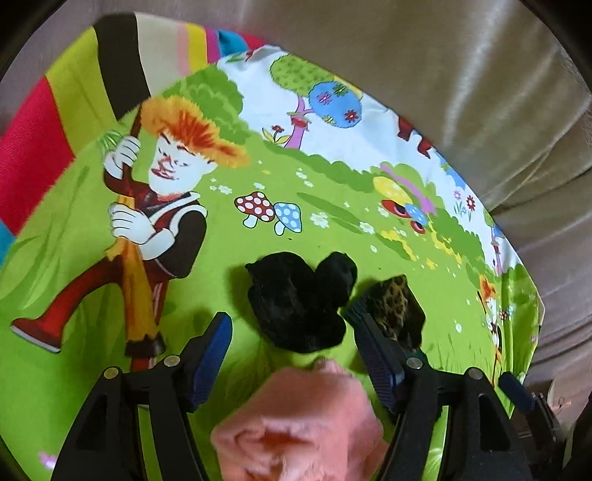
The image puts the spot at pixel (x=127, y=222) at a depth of 0.137m.
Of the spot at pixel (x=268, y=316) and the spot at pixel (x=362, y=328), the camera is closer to the spot at pixel (x=362, y=328).
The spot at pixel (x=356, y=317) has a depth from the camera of 0.177m.
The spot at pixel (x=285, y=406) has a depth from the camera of 0.103m.
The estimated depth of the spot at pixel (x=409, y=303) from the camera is 0.175m.
